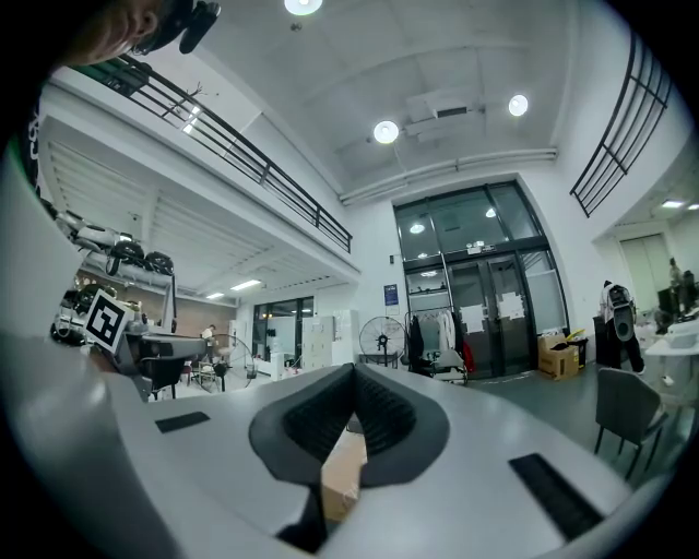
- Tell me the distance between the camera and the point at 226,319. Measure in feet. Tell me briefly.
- 19.0 feet, roughly.
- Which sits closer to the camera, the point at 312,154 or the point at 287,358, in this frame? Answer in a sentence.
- The point at 312,154 is the nearer one.
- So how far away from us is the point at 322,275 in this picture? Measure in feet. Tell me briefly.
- Depth: 14.4 feet.
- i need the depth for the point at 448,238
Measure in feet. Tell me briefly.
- 12.1 feet, roughly.
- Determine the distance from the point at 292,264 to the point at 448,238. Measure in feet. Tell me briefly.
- About 12.4 feet.
